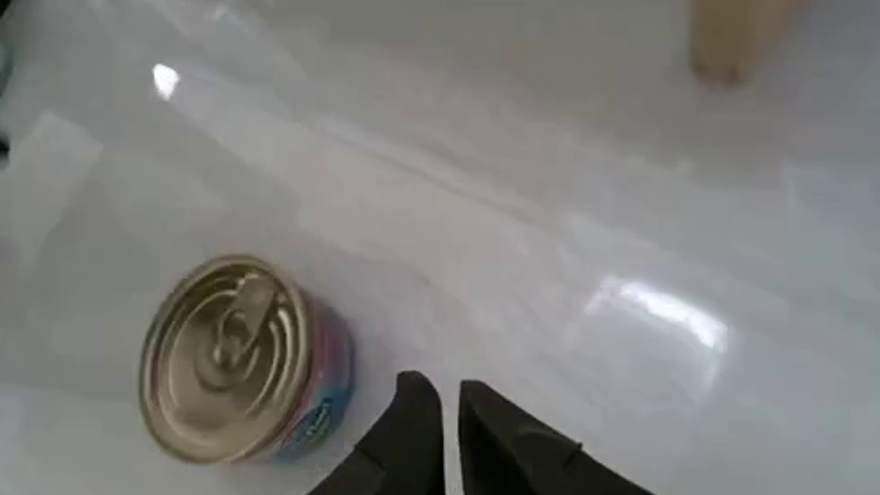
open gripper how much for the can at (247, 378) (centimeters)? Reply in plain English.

That'd be about 9.1 cm.

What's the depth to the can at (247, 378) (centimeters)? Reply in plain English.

About 22.0 cm from the camera.

